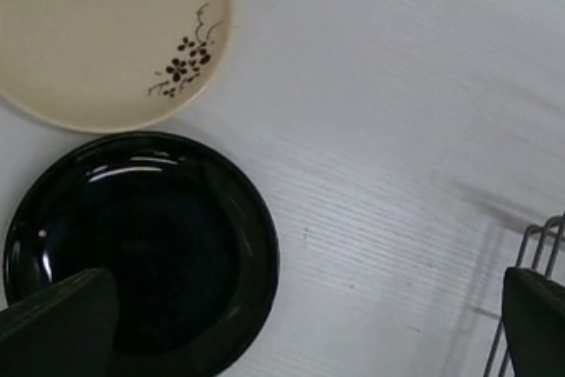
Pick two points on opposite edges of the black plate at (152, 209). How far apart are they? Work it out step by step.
Real size ≈ 15.0 cm
Edge pixels: (52, 165), (243, 350)
Size in the image = √((243 − 52)² + (350 − 165)²) = 266 px
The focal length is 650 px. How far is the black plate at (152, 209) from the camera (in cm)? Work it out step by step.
Distance from the camera = focal length × real size ÷ size in the image = 650 × 15.0 ÷ 266 = 36.7 cm
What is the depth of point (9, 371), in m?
0.102
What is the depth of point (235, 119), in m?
0.399
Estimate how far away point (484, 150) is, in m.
0.452
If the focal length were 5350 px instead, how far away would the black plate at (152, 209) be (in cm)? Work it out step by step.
Distance from the camera = focal length × real size ÷ size in the image = 5350 × 15.0 ÷ 266 = 301.7 cm
